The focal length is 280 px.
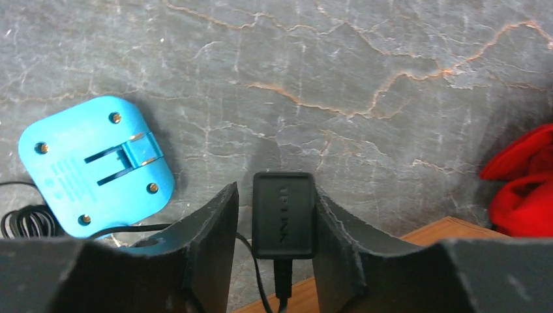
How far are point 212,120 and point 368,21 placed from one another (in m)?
0.118

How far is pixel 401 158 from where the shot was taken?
0.633 feet

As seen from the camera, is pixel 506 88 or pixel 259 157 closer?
pixel 259 157

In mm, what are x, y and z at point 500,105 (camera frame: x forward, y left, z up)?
(207, -167, 39)

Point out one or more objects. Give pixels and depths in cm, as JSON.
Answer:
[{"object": "black adapter", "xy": [284, 218], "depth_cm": 12.1}]

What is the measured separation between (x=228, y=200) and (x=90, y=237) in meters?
0.081

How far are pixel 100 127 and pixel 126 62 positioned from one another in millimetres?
40

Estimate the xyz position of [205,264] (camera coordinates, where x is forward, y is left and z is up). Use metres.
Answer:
(0.076, 0.019, -0.029)

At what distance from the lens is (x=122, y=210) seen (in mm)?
143

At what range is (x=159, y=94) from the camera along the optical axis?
0.157 metres

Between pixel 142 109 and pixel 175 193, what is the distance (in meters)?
0.051

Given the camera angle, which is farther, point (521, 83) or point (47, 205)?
point (521, 83)

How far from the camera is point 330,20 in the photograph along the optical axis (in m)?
0.175

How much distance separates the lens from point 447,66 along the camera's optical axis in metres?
0.195

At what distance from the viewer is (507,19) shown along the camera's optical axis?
20.3 cm

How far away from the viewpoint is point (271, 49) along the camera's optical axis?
0.169 metres

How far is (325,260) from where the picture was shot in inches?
3.65

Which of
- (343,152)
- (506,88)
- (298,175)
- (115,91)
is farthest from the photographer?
(506,88)
